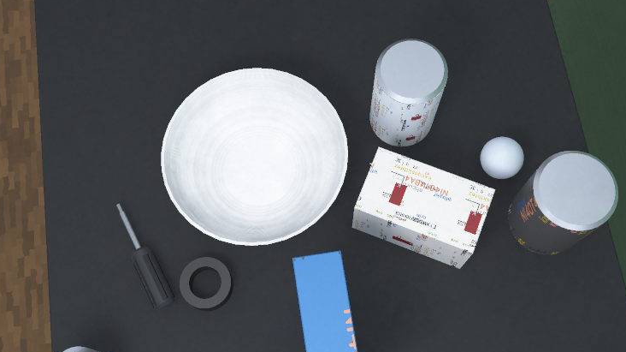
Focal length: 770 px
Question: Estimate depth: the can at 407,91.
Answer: 70.3 centimetres.

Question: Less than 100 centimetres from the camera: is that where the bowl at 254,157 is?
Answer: Yep.

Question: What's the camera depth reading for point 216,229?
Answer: 75.6 centimetres.

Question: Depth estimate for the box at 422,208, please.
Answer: 71.6 centimetres.

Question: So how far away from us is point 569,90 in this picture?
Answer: 83.1 centimetres.

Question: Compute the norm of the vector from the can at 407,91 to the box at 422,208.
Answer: 10.9 centimetres.

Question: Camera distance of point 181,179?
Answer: 77.7 centimetres.

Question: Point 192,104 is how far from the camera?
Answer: 78.3 centimetres.

